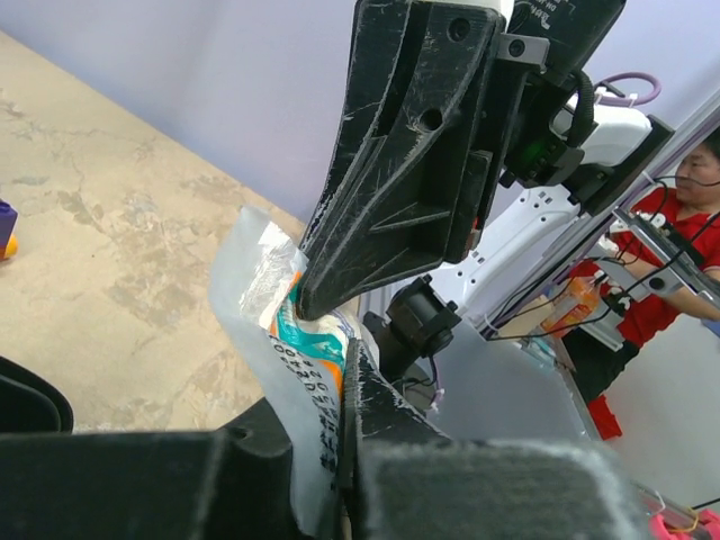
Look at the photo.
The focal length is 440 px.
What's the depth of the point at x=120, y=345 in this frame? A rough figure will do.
~16in.
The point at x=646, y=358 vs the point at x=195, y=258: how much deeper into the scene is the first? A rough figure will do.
~61in.
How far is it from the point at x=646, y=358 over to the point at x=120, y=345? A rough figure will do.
~93in.
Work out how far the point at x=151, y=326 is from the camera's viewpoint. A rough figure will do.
~18in.
